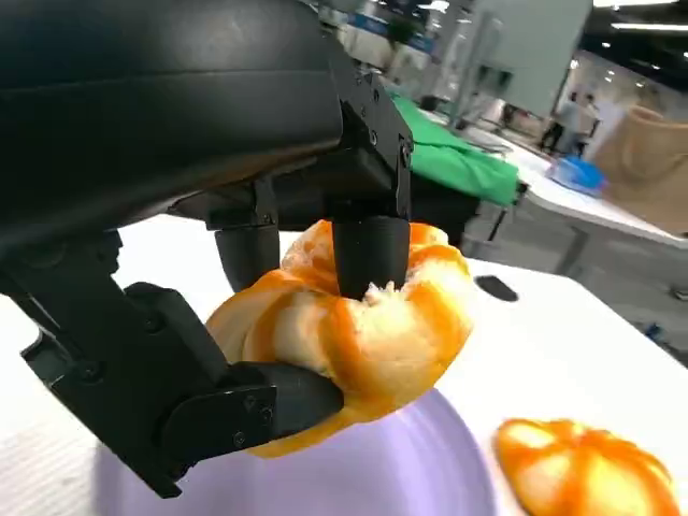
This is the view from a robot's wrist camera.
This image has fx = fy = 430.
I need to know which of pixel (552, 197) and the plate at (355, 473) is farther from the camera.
Pixel (552, 197)
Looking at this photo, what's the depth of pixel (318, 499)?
216 mm
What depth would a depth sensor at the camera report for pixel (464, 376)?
350 mm
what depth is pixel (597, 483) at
228 mm
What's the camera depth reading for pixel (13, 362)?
236 mm
